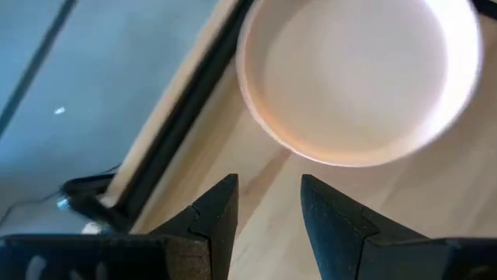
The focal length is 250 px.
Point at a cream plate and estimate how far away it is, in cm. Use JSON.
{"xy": [357, 74], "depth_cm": 22.4}
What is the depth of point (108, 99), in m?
1.209
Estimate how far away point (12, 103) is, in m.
1.322
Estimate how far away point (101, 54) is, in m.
1.235
